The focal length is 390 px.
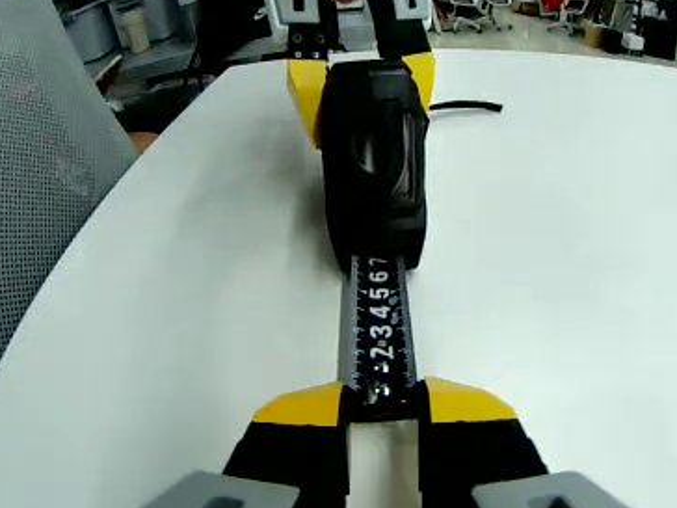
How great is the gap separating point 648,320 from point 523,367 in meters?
0.069

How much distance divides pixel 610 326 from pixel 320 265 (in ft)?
0.461

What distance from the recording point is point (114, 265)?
208 millimetres

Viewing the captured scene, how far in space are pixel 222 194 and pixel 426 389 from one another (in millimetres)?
197

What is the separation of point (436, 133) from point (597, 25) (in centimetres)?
474.3

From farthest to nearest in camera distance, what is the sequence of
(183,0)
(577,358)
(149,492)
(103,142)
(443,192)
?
(183,0), (103,142), (443,192), (577,358), (149,492)

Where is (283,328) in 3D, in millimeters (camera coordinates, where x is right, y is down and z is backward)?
(-24, 32, -168)

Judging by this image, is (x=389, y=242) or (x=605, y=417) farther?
(x=389, y=242)

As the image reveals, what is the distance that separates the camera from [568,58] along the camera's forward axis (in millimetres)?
461

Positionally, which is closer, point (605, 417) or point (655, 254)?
point (605, 417)

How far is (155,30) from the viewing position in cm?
110.3

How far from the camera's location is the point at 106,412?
5.41 inches

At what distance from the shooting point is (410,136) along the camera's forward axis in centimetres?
15.6

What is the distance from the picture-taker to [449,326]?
0.519 ft

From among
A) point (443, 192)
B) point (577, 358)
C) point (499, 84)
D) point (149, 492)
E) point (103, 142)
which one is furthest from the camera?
point (499, 84)

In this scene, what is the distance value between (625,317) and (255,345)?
0.540 feet

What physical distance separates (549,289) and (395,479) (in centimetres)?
11.0

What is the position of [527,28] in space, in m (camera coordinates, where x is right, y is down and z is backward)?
(2.198, -2.634, -3.688)

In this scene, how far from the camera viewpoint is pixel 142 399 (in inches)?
5.63

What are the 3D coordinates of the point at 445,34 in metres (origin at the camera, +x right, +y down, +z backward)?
(1.094, -2.308, -3.565)

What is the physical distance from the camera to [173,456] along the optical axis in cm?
12.4

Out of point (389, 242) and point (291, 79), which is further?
point (291, 79)

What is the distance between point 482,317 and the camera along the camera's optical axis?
0.521 ft
